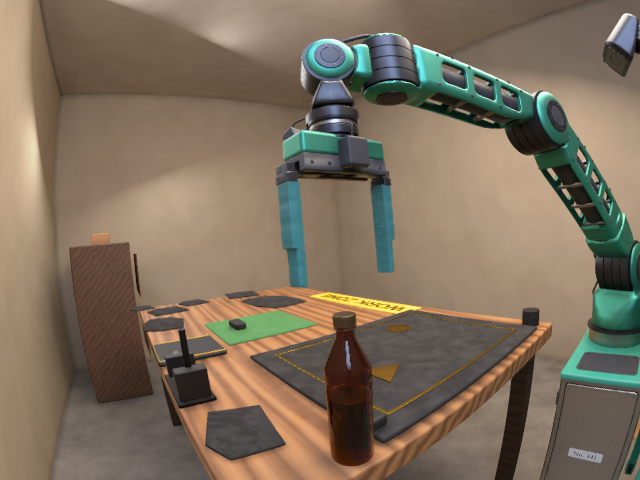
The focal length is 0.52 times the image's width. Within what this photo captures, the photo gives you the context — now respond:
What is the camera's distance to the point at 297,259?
36.2 cm

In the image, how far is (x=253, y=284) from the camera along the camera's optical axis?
137.86 inches

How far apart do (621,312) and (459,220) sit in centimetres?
225.5

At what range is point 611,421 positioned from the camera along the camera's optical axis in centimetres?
41.4

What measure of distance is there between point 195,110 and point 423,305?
10.083 feet

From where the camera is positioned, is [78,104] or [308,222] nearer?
[78,104]

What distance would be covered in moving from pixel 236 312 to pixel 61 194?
2283mm

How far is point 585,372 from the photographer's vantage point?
0.49 m

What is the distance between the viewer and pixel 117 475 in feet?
3.70

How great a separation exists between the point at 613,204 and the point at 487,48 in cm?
242.6

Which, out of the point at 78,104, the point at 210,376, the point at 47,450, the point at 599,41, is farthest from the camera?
the point at 78,104

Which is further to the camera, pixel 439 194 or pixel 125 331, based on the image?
pixel 439 194

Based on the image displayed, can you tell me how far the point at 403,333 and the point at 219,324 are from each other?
0.75 meters

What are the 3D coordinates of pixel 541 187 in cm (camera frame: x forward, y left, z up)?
(206.1, -163.9, 38.8)

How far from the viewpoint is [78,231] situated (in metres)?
2.49

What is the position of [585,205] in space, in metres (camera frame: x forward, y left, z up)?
(0.532, -0.549, 0.071)

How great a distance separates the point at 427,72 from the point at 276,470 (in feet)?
2.02

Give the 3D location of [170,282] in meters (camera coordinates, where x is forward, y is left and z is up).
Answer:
(2.998, 1.457, -0.414)

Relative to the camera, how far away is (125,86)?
8.396ft

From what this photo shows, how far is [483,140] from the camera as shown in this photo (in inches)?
95.58

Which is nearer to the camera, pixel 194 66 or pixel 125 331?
pixel 125 331

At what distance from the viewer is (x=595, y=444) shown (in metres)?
0.43

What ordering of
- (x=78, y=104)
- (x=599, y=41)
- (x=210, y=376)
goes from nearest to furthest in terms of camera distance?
(x=210, y=376)
(x=599, y=41)
(x=78, y=104)
